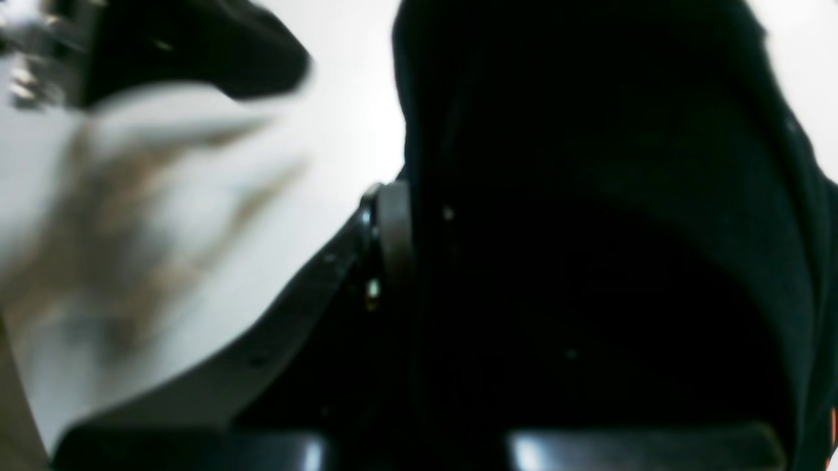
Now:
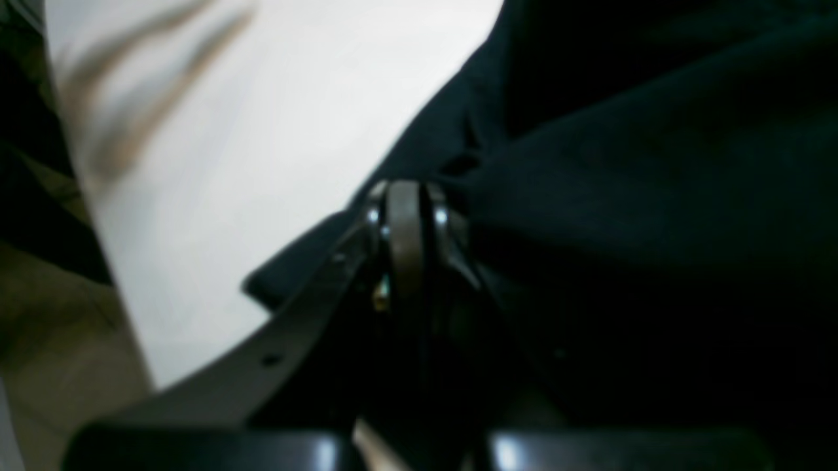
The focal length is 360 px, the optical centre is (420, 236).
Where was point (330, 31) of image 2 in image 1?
[255, 134]
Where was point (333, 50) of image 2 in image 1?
[255, 157]
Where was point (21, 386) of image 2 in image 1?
out of view
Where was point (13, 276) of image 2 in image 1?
out of view
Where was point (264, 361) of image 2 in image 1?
on the gripper
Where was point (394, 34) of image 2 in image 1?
[316, 149]
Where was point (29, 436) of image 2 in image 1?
out of view
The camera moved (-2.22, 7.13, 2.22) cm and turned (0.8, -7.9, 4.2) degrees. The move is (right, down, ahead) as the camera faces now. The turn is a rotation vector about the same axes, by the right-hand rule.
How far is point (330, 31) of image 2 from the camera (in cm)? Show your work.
Match in image 1: (255, 134)
Lens distortion: small
Corrected for the turn = (255, 134) rotated by (-0.8, 7.9, -4.2) degrees = (306, 154)
Shift in y = 154 - 31 = 123 px
Pixels from centre = 154 - 236 = -82 px
Depth = (focal length * move down - pixels from centre * move ahead) / shift = (360 * 7.13 - (-82) * 2.22) / 123 = (2566.8 - (-182.04)) / 123 = 2748.84 / 123 = 22.3 cm
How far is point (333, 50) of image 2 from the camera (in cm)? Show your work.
Match in image 1: (255, 157)
Lens distortion: small
Corrected for the turn = (255, 157) rotated by (-0.8, 7.9, -4.2) degrees = (307, 176)
Shift in y = 176 - 50 = 126 px
Pixels from centre = 176 - 236 = -60 px
Depth = (focal length * move down - pixels from centre * move ahead) / shift = (360 * 7.13 - (-60) * 2.22) / 126 = (2566.8 - (-133.2)) / 126 = 2700 / 126 = 21.4 cm
